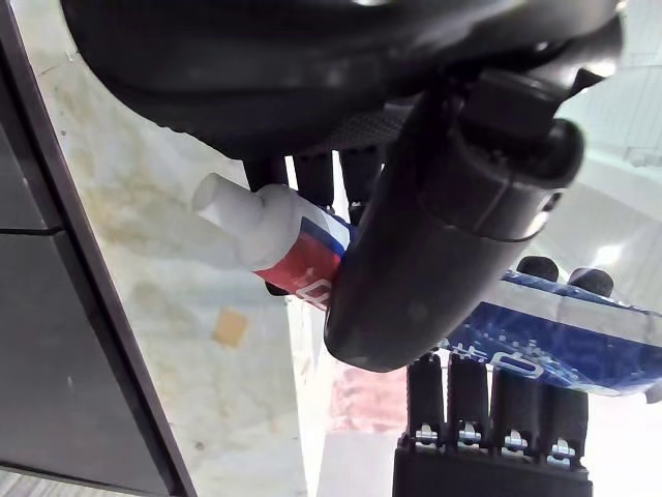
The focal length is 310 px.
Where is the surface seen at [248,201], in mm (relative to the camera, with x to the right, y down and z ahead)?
(-28, -17, 89)

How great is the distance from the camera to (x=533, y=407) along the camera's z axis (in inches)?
5.34

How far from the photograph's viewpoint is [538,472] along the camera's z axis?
13.6cm

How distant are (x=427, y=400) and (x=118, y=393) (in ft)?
1.06

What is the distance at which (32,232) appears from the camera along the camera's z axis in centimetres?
24.7

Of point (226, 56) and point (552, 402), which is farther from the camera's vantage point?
point (552, 402)

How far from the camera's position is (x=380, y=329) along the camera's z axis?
0.07 m

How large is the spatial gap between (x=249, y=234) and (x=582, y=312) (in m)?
0.10

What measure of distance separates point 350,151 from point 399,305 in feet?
0.23

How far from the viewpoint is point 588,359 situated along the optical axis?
92mm

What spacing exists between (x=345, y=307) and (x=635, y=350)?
8.6cm

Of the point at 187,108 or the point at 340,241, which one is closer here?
the point at 187,108

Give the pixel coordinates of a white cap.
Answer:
(230, 206)

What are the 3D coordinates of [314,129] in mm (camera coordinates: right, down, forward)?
(-6, -27, 63)

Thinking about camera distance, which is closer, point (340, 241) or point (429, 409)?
point (340, 241)

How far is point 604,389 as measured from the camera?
0.10 metres

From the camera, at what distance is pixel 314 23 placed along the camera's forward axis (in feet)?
0.13

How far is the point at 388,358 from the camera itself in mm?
74
